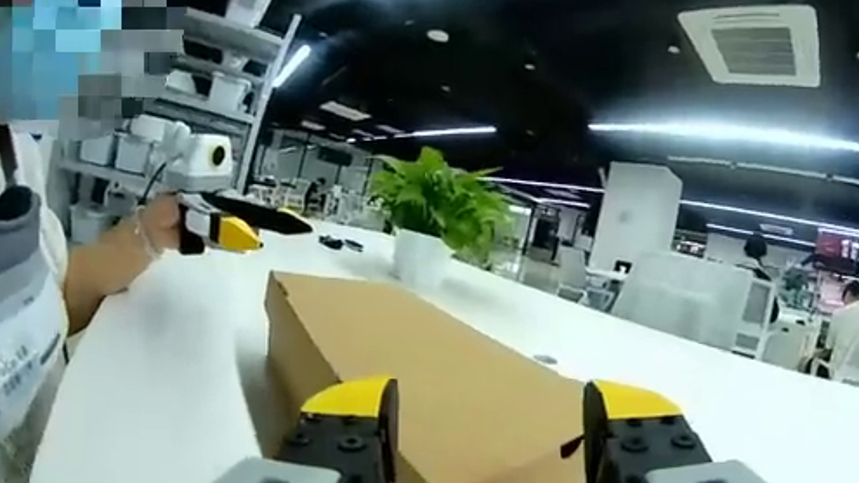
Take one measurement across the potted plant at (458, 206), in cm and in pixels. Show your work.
True size ≈ 27.8 cm
Opposite edges: (393, 226), (501, 193)
Apparent size = √((501 - 393)² + (226 - 193)²) = 113 px
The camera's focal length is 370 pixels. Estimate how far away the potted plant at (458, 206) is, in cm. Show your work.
Depth = focal length · true size / apparent size = 370 · 27.8 / 113 = 91.0 cm
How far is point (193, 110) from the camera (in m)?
1.85
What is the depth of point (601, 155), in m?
5.30
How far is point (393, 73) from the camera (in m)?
4.32
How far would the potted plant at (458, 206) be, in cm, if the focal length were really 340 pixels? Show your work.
Depth = focal length · true size / apparent size = 340 · 27.8 / 113 = 83.6 cm
